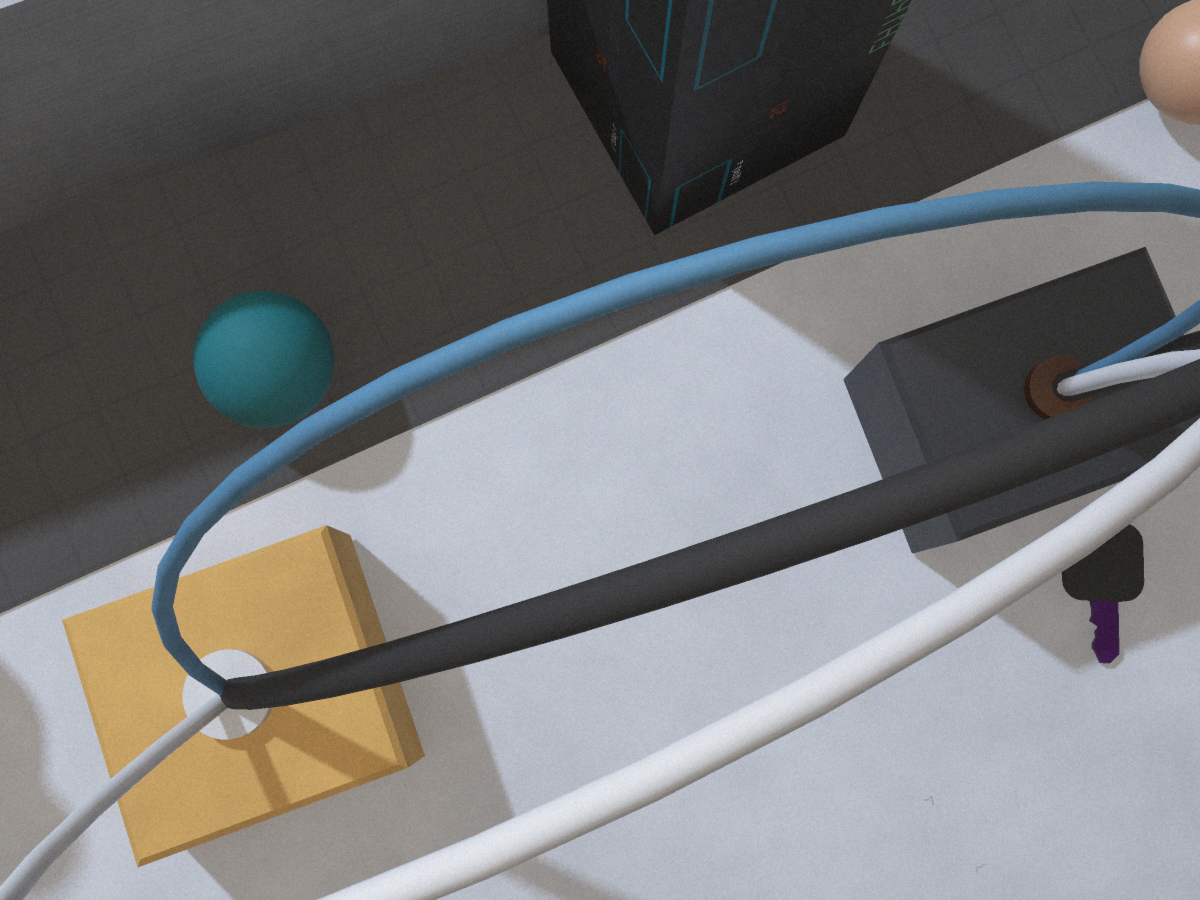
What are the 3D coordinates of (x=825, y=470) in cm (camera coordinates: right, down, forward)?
(7.3, 0.7, 43.5)

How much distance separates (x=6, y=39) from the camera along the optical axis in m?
0.342

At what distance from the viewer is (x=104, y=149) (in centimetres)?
41.6

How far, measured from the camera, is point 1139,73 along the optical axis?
43.9 centimetres

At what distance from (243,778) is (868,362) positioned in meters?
0.218

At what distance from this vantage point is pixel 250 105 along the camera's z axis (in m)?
0.424

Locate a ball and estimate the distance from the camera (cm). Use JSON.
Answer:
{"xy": [263, 359], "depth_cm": 39.6}

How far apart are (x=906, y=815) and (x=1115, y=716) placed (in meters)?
0.074

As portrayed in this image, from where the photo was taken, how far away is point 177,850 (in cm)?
37.8

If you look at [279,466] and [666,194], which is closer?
[279,466]

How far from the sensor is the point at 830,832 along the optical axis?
0.419 metres

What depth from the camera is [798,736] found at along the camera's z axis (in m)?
0.423

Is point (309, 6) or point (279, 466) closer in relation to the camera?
point (279, 466)

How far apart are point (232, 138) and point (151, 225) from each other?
40 mm

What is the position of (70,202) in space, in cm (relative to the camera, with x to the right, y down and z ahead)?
(-17.5, -8.2, 44.2)

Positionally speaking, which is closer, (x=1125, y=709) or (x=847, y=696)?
(x=847, y=696)

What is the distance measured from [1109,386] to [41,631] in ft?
1.085

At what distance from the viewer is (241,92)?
0.414 m
